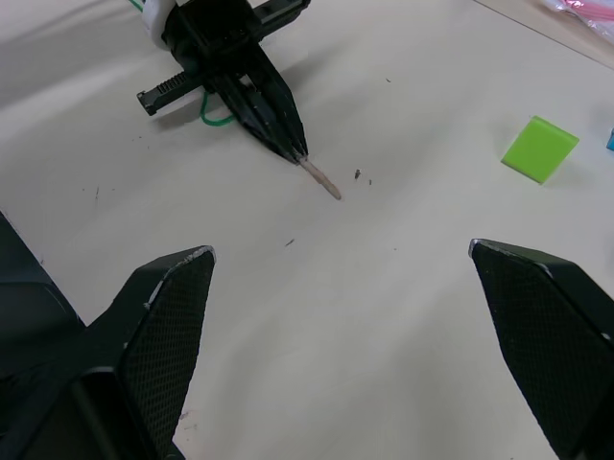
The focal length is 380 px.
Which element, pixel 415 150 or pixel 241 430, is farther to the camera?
pixel 415 150

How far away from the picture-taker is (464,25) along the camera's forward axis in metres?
0.33

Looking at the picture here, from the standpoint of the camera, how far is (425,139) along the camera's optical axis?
251 mm

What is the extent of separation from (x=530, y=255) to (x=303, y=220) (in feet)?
0.47

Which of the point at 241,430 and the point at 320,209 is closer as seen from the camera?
the point at 241,430

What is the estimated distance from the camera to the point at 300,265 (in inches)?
7.85

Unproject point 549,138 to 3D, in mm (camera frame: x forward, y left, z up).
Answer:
(222, -145, 54)

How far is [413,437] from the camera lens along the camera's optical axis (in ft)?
0.48

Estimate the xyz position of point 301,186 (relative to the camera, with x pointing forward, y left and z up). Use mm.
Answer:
(226, 4, 25)

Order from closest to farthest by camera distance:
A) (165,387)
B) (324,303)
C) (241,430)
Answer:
1. (165,387)
2. (241,430)
3. (324,303)

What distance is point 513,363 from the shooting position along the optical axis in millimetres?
84

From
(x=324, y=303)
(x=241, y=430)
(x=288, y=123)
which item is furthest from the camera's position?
(x=288, y=123)

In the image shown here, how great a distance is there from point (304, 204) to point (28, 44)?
27.6cm

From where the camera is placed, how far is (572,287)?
6.8 cm

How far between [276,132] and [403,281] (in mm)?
115

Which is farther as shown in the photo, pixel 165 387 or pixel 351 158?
pixel 351 158

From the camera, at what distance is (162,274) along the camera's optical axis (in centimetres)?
7.2

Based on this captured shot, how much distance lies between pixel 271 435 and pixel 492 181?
0.632 ft

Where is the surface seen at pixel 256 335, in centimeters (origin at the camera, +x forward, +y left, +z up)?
(18.0, 2.5, -5.2)

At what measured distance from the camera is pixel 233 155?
0.780 feet

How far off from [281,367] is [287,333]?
0.054 ft

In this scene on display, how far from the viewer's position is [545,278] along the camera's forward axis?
0.234 feet

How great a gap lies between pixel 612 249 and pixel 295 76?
235mm
